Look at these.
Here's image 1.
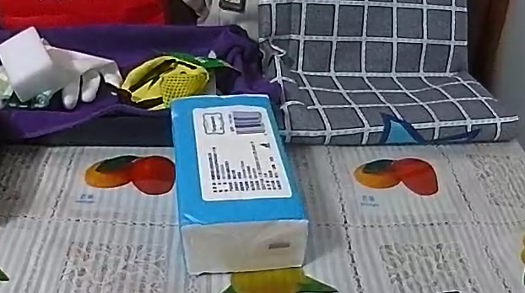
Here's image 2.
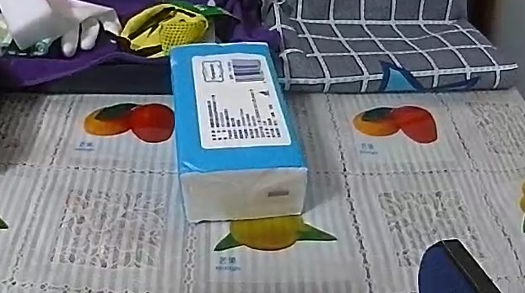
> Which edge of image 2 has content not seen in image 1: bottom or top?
Bottom
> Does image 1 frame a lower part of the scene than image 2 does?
No
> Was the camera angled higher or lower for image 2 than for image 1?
Lower
